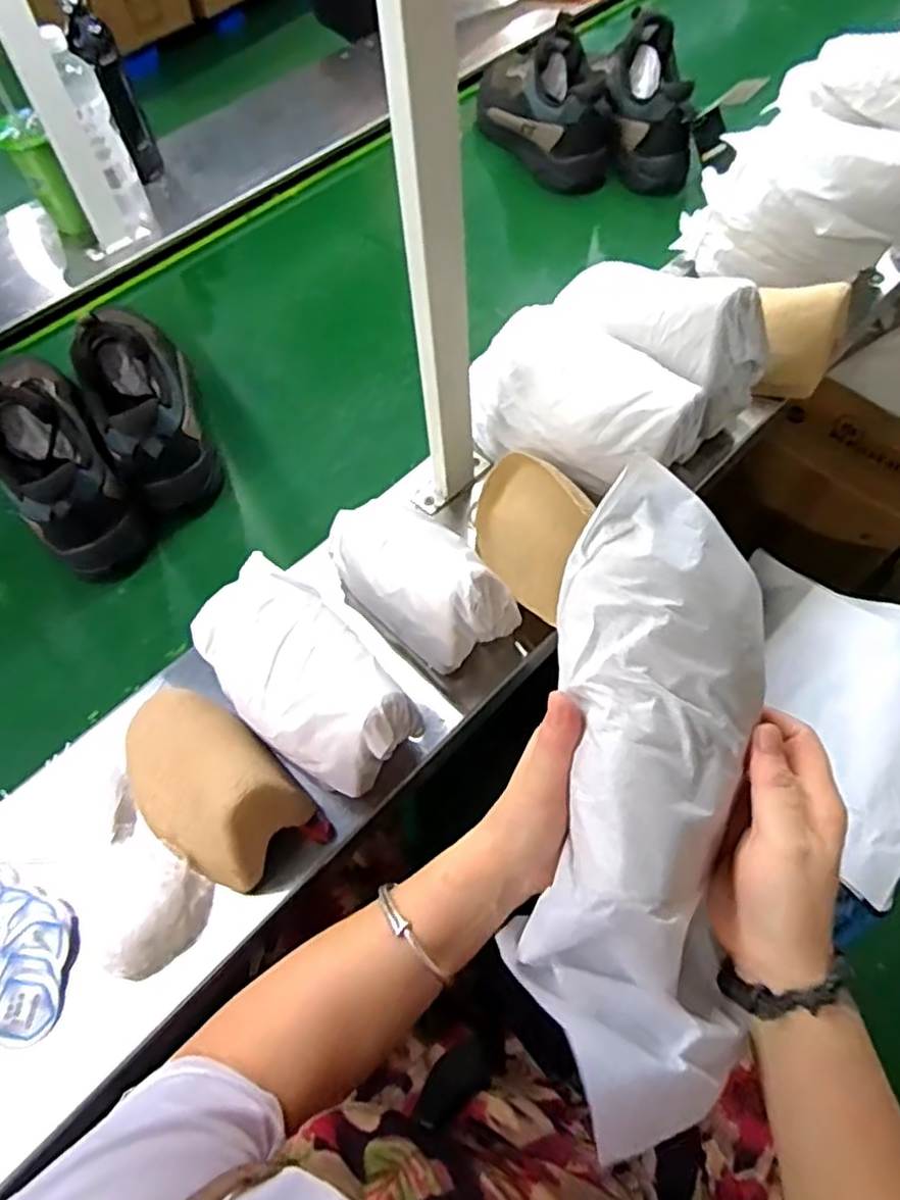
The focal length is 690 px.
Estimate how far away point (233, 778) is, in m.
0.484
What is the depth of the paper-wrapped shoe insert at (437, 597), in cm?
59.8
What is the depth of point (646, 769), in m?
0.312
